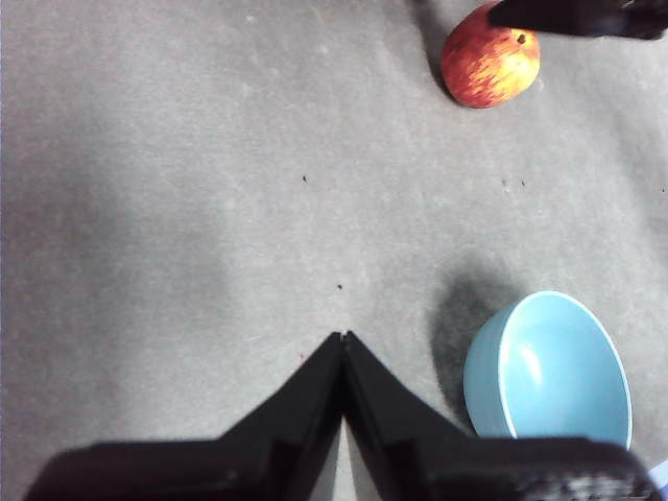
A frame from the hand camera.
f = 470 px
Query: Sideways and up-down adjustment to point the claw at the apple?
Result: right by 110 mm and up by 79 mm
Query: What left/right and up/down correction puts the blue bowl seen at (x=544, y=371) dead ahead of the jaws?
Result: right by 148 mm and down by 132 mm
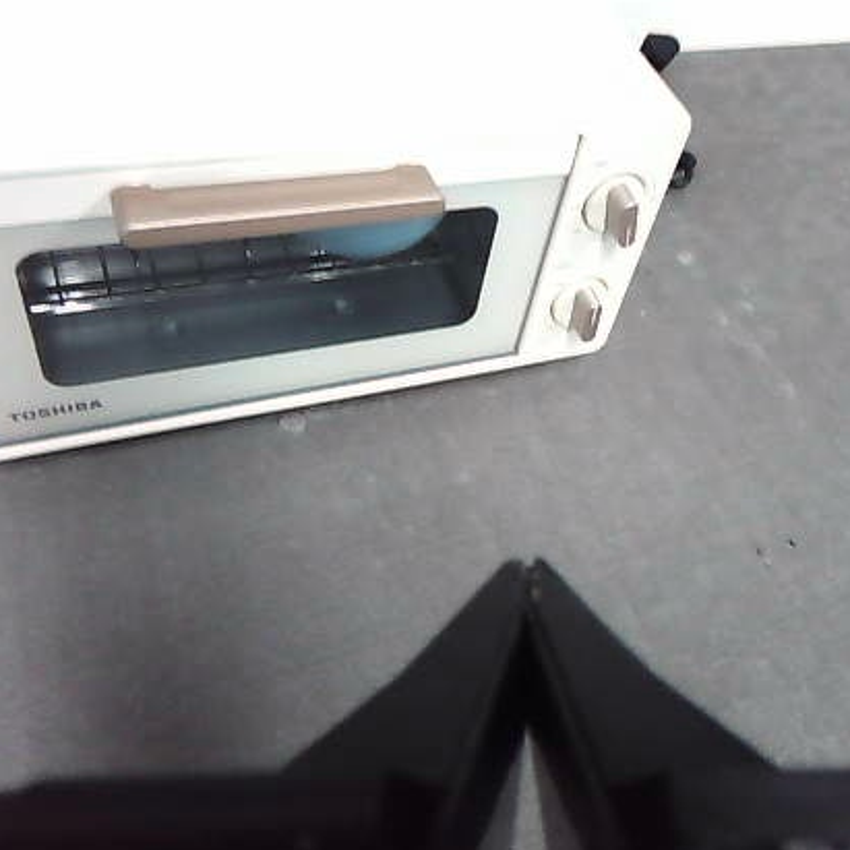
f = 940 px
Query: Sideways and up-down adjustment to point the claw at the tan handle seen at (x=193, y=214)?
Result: left by 130 mm and up by 11 mm
